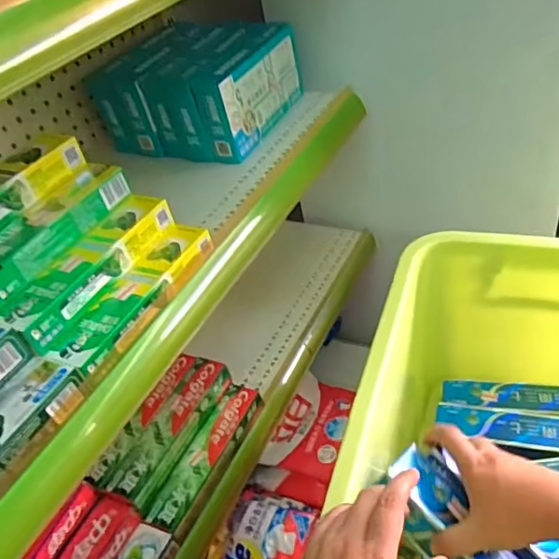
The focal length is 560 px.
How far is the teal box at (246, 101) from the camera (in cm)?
79.7
